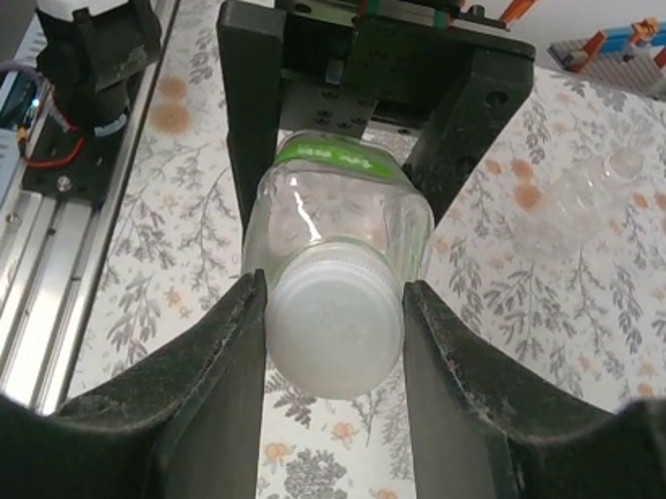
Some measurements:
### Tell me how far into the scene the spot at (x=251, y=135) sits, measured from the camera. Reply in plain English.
The camera is 0.232 metres from the spot at (x=251, y=135).

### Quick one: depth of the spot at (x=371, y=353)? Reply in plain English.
Somewhere near 0.148 metres.

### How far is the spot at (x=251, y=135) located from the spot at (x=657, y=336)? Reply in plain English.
About 0.607 metres apart.

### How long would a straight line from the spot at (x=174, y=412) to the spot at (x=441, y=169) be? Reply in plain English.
About 0.179 metres.

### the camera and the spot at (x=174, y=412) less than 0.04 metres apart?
no

